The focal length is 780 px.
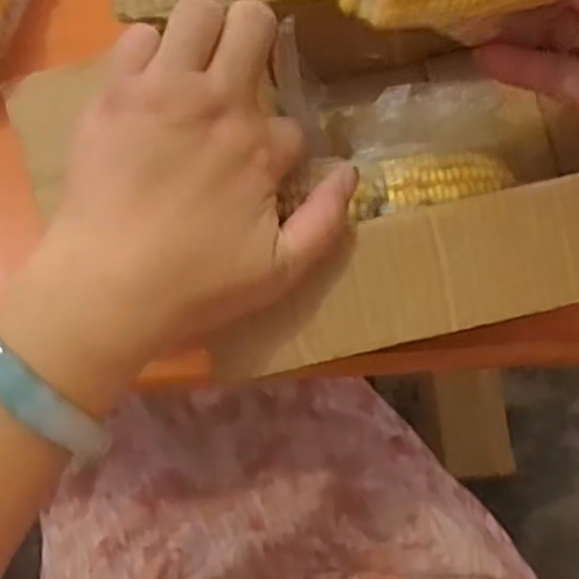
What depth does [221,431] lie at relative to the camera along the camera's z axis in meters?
0.584

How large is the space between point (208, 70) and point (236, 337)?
0.107 meters

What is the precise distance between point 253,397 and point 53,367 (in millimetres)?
317

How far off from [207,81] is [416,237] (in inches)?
4.24

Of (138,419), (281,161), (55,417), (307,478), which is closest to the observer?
(55,417)

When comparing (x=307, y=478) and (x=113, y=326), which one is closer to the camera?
(x=113, y=326)

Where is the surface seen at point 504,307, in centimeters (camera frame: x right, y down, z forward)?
(9.8, 0.9, 35.2)

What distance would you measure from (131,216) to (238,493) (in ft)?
1.071

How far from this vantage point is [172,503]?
56.2 cm

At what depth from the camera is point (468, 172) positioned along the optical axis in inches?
15.42

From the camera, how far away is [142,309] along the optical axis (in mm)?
289

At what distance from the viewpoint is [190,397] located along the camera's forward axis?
60.3cm

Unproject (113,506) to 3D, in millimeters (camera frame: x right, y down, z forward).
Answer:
(-127, 157, 551)

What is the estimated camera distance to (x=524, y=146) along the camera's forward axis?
44.1cm

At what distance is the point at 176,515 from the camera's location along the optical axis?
557 millimetres

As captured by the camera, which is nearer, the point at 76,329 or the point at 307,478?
the point at 76,329

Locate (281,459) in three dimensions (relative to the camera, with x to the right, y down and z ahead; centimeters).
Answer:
(-0.6, 12.5, 55.8)

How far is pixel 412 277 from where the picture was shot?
0.351 metres

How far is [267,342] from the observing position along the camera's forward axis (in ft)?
1.134

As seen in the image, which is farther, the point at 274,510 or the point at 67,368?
the point at 274,510

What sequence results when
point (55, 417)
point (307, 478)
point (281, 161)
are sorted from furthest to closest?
point (307, 478) > point (281, 161) > point (55, 417)

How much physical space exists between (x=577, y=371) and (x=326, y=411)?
2.298 feet

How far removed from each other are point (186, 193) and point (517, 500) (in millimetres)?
944
